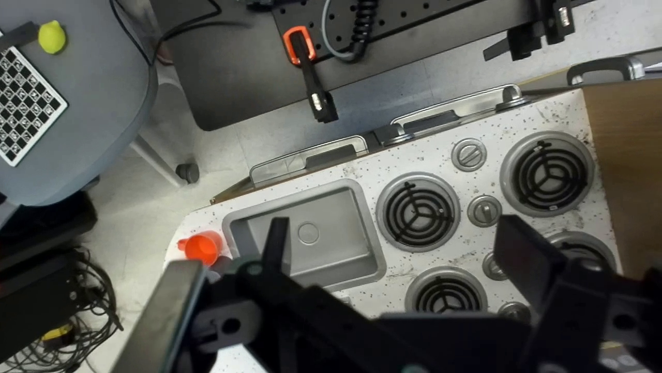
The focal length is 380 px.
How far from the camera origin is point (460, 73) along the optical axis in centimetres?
110.1

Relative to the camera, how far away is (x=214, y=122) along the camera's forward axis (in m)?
0.475

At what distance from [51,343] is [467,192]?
1478 mm

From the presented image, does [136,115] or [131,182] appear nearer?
[136,115]

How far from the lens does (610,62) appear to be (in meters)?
0.556

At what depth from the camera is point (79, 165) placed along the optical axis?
2.523 ft

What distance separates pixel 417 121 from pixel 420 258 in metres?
0.252

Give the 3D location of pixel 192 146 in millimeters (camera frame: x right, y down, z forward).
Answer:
(-443, -129, 1221)

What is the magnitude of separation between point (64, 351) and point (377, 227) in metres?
1.385

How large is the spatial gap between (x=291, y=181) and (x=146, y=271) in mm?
955

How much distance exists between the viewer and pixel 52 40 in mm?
706

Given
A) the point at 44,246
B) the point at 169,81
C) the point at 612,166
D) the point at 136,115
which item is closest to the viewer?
the point at 612,166

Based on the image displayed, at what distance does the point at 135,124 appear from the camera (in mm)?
751

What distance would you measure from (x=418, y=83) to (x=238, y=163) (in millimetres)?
609

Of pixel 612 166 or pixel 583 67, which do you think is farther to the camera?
pixel 583 67

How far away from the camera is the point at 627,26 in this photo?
103.9cm

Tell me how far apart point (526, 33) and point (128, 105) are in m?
0.685

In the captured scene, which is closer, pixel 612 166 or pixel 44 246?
pixel 612 166

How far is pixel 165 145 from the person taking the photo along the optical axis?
1.229m

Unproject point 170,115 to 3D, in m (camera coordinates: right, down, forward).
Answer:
(-0.508, -0.227, 1.209)

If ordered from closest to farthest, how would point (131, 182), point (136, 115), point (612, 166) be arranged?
point (612, 166) → point (136, 115) → point (131, 182)

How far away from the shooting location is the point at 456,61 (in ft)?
3.598

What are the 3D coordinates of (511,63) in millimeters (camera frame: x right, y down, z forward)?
(516, -351, 1083)
